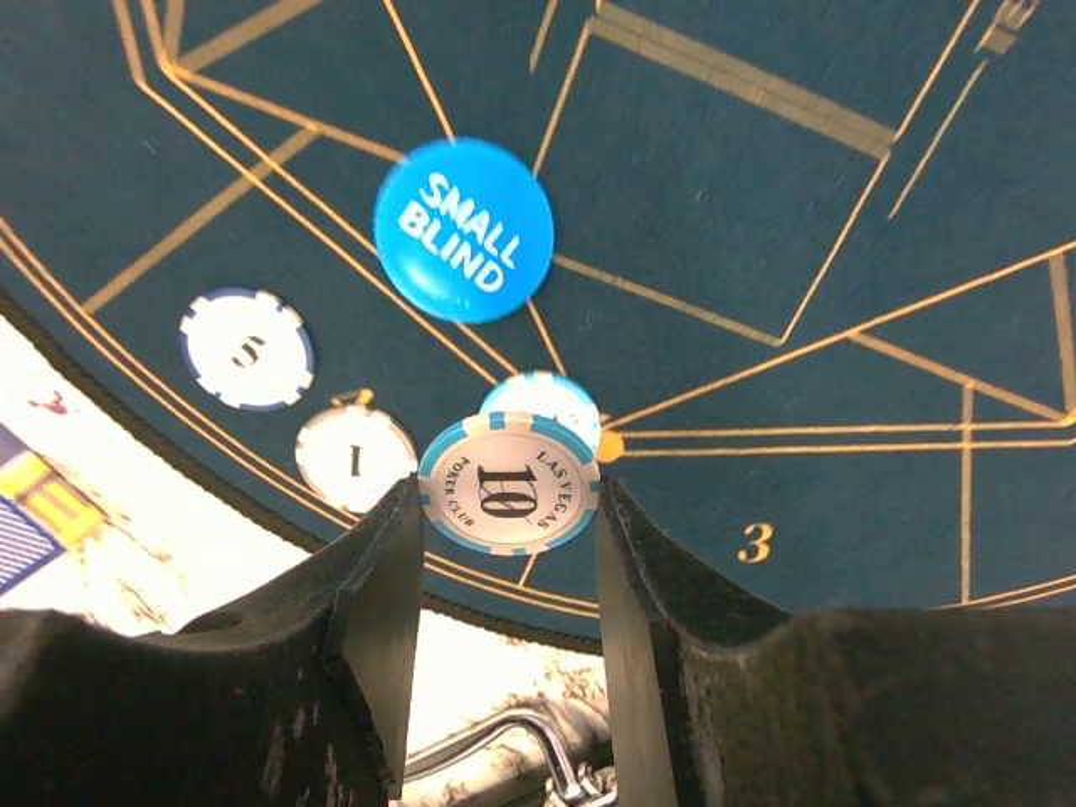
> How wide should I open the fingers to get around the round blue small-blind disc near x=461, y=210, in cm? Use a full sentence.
A grasp on the round blue small-blind disc near x=461, y=210 requires a jaw opening of about 5.0 cm.
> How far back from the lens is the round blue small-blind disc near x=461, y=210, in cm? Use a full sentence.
The depth of the round blue small-blind disc near x=461, y=210 is 18.1 cm.
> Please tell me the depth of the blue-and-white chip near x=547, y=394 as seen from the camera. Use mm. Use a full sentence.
The camera sees the blue-and-white chip near x=547, y=394 at a depth of 208 mm.
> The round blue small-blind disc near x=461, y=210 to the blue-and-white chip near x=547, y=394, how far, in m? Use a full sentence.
Between the round blue small-blind disc near x=461, y=210 and the blue-and-white chip near x=547, y=394, the distance is 0.061 m.
